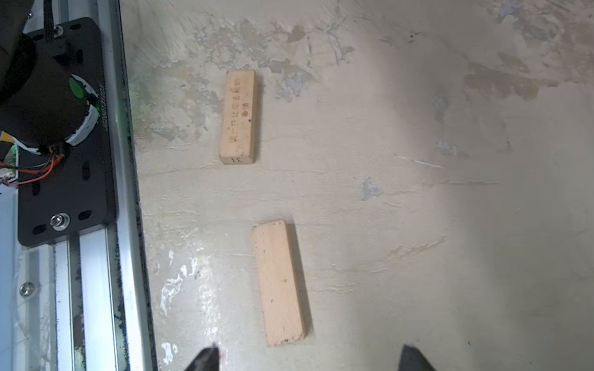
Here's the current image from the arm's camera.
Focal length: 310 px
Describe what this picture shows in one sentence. Two small wooden blocks lie on a worn, pale surface beside a metal rail with a black motor-like part mounted on it, and two dark tips poke in at the bottom edge.
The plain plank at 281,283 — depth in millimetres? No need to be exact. Close to 211 mm.
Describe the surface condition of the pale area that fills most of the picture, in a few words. Scuffed, with worn, discoloured patches
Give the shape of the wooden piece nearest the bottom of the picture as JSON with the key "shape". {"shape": "long rectangular block"}
